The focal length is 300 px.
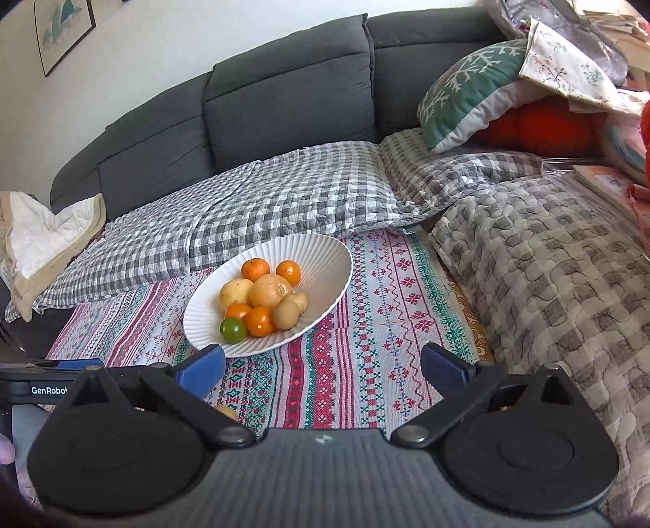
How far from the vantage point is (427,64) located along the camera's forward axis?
2.242ft

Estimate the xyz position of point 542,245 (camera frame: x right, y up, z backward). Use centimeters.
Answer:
(19.7, 2.7, -21.8)

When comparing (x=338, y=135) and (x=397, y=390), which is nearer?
(x=397, y=390)

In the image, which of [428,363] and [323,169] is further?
[323,169]

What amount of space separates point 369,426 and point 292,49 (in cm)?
99.4

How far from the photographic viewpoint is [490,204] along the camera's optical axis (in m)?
0.30

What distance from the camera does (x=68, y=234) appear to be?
98.9cm

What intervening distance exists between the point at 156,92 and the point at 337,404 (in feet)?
4.62

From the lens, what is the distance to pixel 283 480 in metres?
0.04

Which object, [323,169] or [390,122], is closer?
[323,169]

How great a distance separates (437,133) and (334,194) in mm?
201

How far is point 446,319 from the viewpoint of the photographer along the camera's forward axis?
256mm

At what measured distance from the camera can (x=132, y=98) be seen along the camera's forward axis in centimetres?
101.6

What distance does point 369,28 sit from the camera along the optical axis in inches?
27.89

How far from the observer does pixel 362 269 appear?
0.37m

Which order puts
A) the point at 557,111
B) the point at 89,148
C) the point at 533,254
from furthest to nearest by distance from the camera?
the point at 89,148 → the point at 557,111 → the point at 533,254

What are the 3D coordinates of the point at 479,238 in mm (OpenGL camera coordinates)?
(167, 40, -291)

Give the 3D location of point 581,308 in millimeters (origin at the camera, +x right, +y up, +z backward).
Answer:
(188, -23, -158)

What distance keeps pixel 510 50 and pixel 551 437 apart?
55.0 cm

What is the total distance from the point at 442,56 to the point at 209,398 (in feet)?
3.22

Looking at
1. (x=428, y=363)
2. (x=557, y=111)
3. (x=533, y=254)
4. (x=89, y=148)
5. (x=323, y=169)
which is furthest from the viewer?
(x=89, y=148)

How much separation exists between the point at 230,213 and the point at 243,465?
53.2cm

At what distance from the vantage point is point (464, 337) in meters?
0.24
